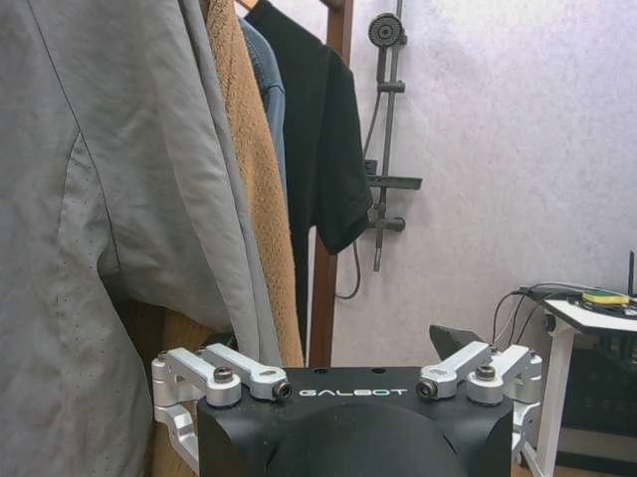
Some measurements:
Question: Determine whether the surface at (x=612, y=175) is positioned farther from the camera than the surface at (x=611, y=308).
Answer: yes

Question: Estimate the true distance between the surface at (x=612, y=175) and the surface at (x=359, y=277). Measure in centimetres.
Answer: 103

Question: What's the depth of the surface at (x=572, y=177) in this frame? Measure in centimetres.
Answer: 148

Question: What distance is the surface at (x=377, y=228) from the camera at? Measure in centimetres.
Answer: 150

